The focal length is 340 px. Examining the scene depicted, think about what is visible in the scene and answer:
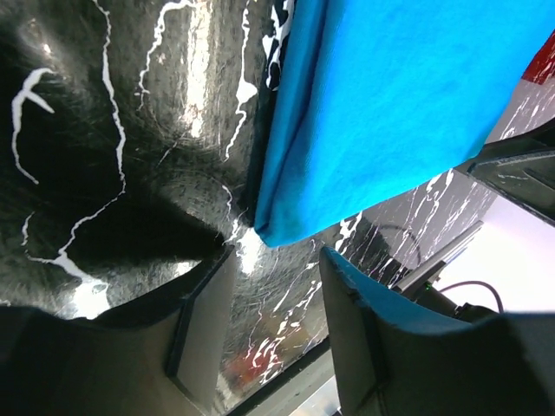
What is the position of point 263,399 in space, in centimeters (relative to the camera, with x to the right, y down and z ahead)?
(-1.5, 18.5, 33.1)

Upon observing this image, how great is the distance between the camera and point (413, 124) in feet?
0.572

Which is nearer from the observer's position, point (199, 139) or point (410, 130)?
point (199, 139)

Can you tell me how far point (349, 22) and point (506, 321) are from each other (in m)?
0.098

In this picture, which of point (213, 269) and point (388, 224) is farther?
point (388, 224)

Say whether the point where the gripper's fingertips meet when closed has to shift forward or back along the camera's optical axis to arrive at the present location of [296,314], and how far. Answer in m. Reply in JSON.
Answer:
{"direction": "forward", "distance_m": 0.108}

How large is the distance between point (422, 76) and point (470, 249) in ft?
2.548

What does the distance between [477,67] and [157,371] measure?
21.1cm

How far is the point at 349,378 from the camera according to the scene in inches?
3.37

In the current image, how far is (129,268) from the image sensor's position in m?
0.117

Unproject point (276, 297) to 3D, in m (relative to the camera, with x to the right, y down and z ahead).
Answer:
(-0.002, 0.055, 0.214)

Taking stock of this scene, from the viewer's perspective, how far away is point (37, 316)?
0.036 metres

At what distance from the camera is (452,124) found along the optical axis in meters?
0.209

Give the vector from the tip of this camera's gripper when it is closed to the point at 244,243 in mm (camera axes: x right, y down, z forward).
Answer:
(-14, -5, 7)

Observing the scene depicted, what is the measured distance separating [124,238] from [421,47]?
137 millimetres

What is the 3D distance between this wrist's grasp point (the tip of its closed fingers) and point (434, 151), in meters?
0.132

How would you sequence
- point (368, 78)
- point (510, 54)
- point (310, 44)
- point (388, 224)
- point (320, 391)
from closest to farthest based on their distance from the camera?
1. point (310, 44)
2. point (368, 78)
3. point (510, 54)
4. point (388, 224)
5. point (320, 391)

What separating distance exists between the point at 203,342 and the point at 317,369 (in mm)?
353

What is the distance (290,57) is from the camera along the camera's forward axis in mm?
107

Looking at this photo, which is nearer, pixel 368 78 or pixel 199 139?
pixel 199 139

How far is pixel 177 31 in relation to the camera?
84mm

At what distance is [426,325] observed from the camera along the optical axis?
0.218ft

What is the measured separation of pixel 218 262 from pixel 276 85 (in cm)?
6.5

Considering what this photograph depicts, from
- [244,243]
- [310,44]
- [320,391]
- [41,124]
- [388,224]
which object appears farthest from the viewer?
[320,391]

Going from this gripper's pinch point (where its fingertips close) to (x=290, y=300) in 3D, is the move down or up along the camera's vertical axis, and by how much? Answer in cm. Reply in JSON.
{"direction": "down", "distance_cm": 4.2}

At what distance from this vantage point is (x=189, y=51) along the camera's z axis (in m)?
0.089

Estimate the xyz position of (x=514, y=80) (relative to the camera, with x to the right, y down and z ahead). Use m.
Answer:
(0.169, -0.094, 0.239)
